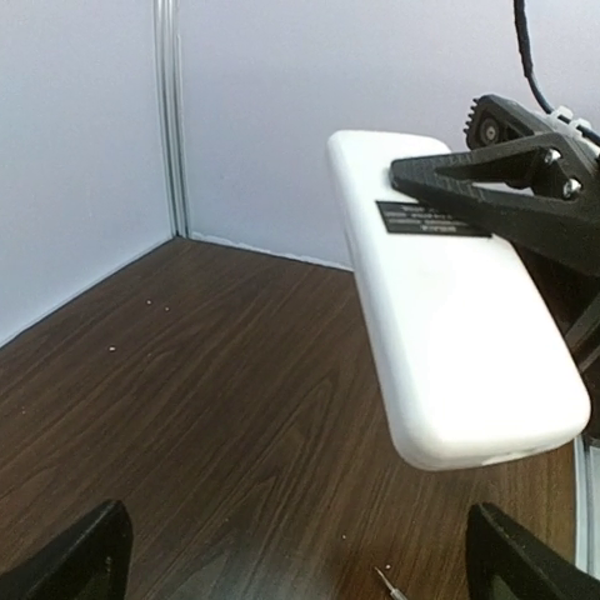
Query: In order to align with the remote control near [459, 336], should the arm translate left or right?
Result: Right
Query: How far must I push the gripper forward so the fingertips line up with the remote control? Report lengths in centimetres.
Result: 2.4 cm
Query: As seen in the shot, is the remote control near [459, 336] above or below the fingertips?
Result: Above
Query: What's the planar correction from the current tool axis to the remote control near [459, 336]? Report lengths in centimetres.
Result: 3.9 cm to the right, 4.1 cm up
